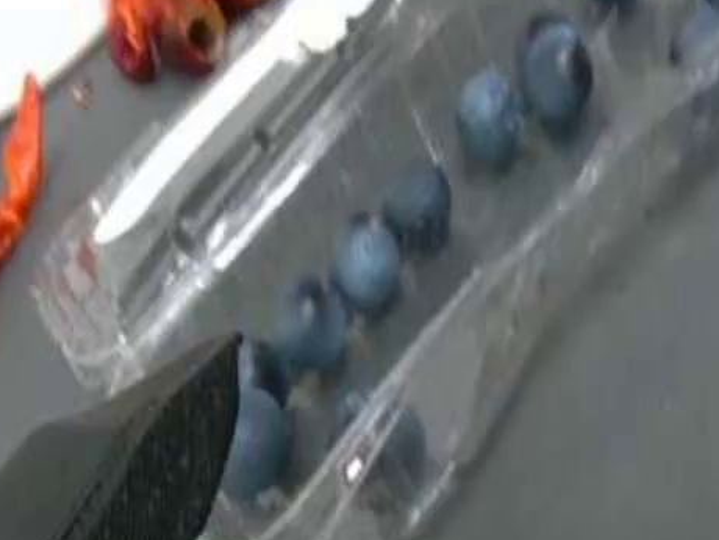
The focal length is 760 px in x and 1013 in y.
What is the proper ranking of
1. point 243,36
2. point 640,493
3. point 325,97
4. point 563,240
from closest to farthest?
1. point 640,493
2. point 563,240
3. point 325,97
4. point 243,36

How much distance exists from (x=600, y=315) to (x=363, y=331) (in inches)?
2.49

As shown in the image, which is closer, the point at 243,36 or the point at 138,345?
the point at 138,345

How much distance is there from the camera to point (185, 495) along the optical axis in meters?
0.11

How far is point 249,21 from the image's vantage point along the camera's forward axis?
336mm

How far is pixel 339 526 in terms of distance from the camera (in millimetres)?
171

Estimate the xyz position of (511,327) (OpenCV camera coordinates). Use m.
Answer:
(0.037, 0.011, 0.183)

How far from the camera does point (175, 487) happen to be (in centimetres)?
10.6

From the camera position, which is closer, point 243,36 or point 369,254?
point 369,254

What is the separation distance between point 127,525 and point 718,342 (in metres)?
0.12

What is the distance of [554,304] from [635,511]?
4.8 cm

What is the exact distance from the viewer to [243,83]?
247mm

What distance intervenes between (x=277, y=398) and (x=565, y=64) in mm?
102

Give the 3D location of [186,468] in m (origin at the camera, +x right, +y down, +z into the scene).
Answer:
(-0.023, 0.021, 0.109)

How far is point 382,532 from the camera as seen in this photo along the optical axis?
0.17m

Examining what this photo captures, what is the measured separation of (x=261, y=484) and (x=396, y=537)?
3.6 cm

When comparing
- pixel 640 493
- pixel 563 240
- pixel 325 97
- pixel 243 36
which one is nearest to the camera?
pixel 640 493

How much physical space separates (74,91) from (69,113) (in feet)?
0.05

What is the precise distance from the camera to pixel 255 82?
245 millimetres

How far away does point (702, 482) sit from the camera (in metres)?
0.14

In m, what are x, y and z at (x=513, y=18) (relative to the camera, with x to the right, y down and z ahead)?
(0.052, -0.063, 0.254)

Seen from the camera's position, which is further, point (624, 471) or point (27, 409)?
point (27, 409)

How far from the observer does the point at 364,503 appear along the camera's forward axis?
172 millimetres
